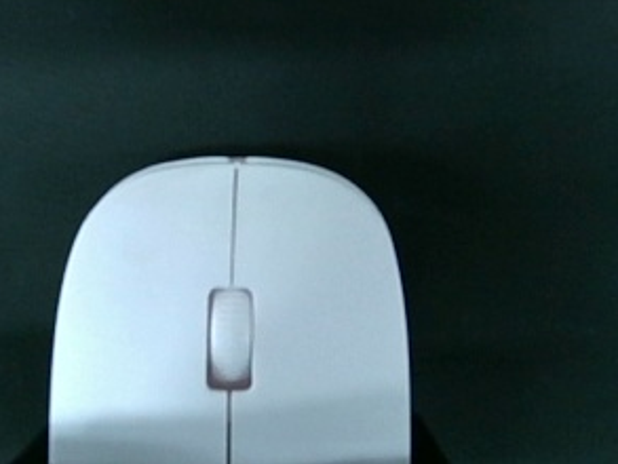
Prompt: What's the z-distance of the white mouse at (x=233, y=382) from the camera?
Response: 13.5 centimeters

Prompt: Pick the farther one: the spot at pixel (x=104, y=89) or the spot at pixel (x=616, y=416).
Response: The spot at pixel (x=616, y=416)

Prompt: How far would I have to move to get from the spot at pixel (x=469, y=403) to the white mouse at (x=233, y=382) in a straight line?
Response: 6.2 centimeters

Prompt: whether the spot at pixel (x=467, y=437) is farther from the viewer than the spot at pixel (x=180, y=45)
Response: Yes

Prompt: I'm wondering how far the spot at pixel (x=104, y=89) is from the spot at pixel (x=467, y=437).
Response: 10.4 centimeters

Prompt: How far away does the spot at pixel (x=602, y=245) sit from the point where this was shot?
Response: 15.8 centimeters

